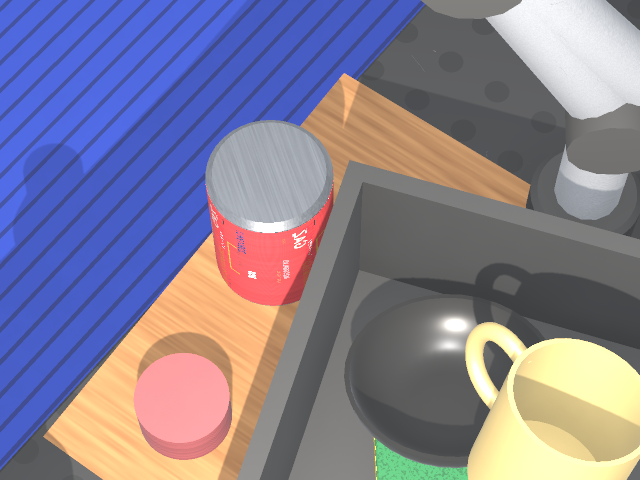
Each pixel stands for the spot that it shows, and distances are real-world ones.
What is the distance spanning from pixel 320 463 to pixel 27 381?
81.8cm

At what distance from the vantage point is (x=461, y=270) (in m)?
0.987

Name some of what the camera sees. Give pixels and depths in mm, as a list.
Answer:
- mug (558,407): 893 mm
- cylinder (183,406): 962 mm

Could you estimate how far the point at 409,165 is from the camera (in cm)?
106.8

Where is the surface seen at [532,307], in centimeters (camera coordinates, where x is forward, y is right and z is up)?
(100.1, 13.0, -4.1)

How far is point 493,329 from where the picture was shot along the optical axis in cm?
86.2

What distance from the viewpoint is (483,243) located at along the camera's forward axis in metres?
0.947

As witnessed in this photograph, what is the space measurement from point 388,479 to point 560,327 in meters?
0.154

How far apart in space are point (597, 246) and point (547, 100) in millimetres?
206

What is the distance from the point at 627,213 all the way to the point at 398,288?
14.9 cm

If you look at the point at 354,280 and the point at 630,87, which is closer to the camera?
the point at 630,87

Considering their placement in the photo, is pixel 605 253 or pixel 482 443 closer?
pixel 482 443

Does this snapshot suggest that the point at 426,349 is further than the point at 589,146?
Yes

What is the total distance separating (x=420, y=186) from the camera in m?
0.925

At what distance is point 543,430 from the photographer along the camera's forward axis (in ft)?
2.957

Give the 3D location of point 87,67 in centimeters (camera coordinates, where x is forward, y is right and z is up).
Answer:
(190.5, -27.0, 20.1)

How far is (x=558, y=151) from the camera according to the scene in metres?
1.035

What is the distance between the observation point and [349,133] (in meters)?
1.079
